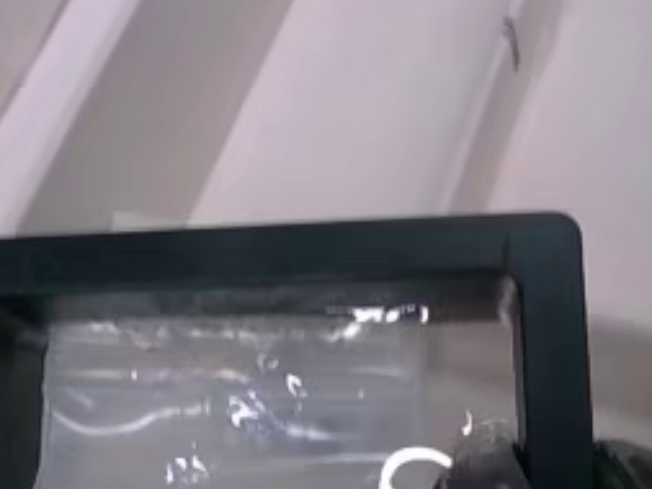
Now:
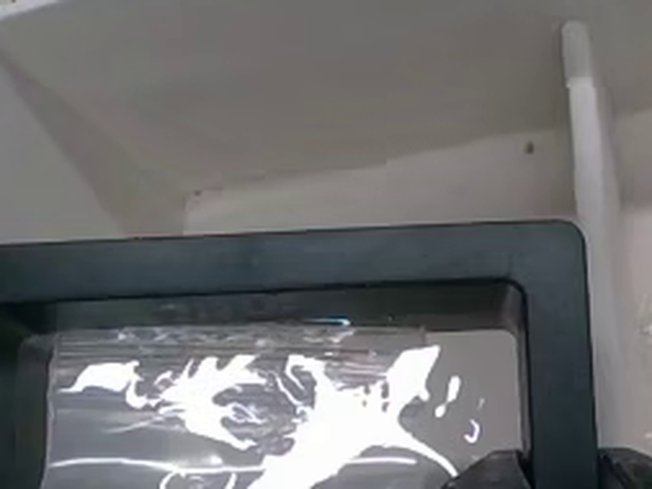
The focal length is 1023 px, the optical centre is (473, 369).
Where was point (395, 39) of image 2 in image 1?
out of view
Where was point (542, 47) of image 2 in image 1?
out of view
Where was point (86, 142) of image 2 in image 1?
out of view
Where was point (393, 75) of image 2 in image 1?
out of view
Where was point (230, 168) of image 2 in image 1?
out of view
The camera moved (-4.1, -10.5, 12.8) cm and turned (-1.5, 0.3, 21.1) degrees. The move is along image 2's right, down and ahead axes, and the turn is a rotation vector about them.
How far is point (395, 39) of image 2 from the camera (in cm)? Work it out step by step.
Match in image 1: out of view, so can't triangulate
Depth by eye ≈ 14.0 cm
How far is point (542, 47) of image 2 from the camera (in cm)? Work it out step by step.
Match in image 1: out of view, so can't triangulate
Depth by eye ≈ 14.0 cm
